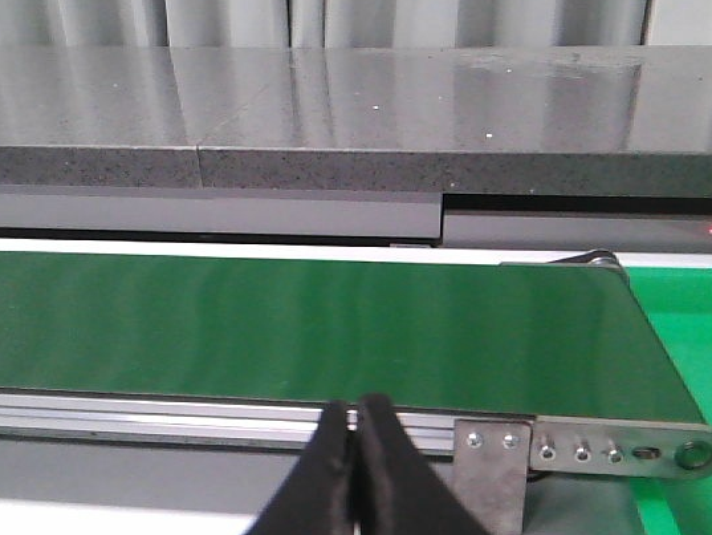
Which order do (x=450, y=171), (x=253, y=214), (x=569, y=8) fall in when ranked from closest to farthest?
(x=450, y=171) < (x=253, y=214) < (x=569, y=8)

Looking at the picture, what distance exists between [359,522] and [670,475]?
246 mm

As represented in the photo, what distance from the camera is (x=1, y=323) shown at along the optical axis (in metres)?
0.368

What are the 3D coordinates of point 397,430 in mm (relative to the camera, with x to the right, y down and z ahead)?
(6, 25, 99)

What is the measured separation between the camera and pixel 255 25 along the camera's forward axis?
1.156m

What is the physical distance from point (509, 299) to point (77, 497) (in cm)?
26.0

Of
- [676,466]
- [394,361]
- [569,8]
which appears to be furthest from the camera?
[569,8]

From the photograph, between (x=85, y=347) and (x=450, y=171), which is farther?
(x=450, y=171)

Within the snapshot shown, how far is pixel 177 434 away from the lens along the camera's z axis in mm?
312

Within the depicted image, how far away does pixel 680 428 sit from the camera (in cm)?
28.2

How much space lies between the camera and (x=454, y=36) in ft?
3.678

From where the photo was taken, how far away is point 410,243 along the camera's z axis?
624 mm

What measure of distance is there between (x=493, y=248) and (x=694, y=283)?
0.584 feet

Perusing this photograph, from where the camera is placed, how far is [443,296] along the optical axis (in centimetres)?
38.8

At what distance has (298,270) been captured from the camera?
0.420 metres

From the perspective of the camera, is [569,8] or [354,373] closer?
[354,373]

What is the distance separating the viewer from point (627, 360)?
32.7 centimetres

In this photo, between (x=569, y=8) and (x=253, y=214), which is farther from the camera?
(x=569, y=8)

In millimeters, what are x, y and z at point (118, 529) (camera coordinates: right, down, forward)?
(-118, 130, 325)

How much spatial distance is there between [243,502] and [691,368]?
298 mm

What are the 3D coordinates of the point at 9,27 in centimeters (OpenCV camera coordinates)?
(-64.7, -44.9, 122.8)

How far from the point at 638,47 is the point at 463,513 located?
1.148 metres

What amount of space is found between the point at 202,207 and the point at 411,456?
55.2 cm
